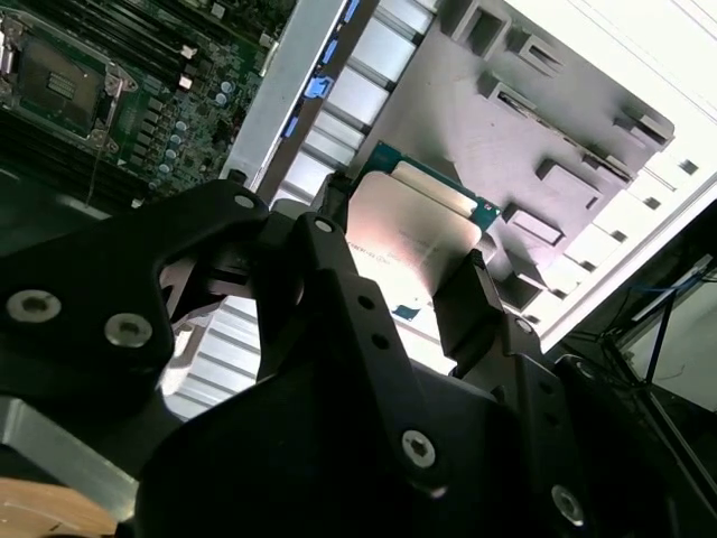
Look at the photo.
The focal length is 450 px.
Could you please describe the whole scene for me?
A black gripper with metal screws reaches in from the bottom of the view, with a flat, silvery, processor-like part on a green board between its fingers. Behind it is a pale metal surface with raised rectangular shapes and a ribbed section. A green circuit board fills the upper left corner, and the right edge is darker, with some cables.
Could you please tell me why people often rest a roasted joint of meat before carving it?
Resting lets the juices settle, so less of them run out when the meat is carved.
Tell me the distance between the camera and the point at (348, 358).
approximately 77 mm
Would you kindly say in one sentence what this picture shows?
It shows a black robotic gripper at work on electronic hardware, close to a circuit board and a metal enclosure.
I'd like to know which is nearer the camera: the point at (87, 472) or the point @ (409, 224).
the point at (87, 472)
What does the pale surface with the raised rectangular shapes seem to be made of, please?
It seems to be made of metal.
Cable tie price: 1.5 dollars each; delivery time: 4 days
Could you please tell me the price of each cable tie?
Each cable tie costs 1.5 dollars.
